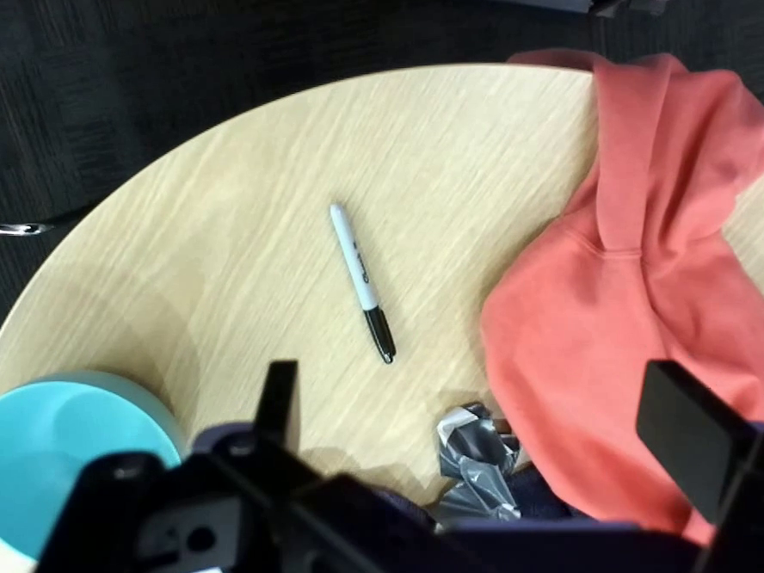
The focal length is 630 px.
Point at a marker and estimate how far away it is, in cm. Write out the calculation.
Pixel: (368, 302)
Edges: (332, 205), (391, 362)
Size in pixels = √((391 − 332)² + (362 − 205)²) = 168 px
True size ≈ 13.3 cm
Distance = focal length × true size ÷ size in pixels = 630 × 13.3 ÷ 168 = 49.9 cm
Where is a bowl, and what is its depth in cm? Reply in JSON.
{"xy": [78, 415], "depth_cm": 52.9}
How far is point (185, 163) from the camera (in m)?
0.46
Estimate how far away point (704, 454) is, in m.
0.13
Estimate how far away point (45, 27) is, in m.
1.10
